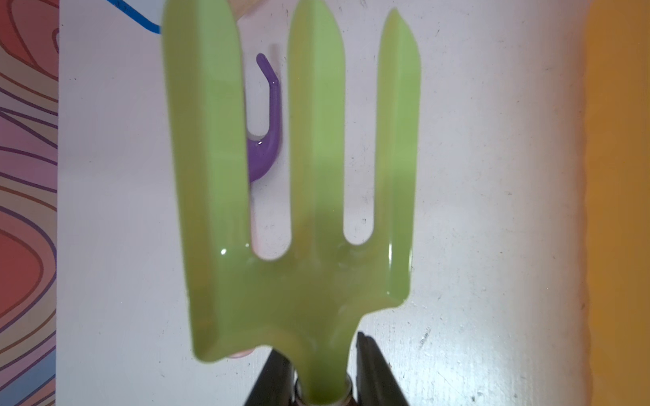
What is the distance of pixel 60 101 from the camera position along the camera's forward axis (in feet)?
0.878

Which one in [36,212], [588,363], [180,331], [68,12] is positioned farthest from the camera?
[36,212]

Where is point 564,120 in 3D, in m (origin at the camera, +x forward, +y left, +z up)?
(0.169, -0.151, 0.049)

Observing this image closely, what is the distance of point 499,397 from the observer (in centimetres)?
17.7

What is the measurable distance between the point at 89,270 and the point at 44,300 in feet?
0.399

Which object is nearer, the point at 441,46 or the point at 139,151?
the point at 441,46

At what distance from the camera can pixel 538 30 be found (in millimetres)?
172

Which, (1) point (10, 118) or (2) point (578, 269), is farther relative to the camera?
(1) point (10, 118)

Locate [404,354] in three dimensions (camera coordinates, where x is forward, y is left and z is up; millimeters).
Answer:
(190, -56, -100)

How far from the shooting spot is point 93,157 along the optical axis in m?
0.257

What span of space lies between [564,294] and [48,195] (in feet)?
1.627

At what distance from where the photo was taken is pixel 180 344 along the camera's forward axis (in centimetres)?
23.3

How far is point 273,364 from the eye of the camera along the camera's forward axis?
3.09 inches

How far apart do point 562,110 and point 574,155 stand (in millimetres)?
28

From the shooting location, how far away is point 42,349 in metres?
0.308

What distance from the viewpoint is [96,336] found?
0.833 ft

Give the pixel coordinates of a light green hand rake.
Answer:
(294, 288)

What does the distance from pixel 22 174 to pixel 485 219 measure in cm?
45.1
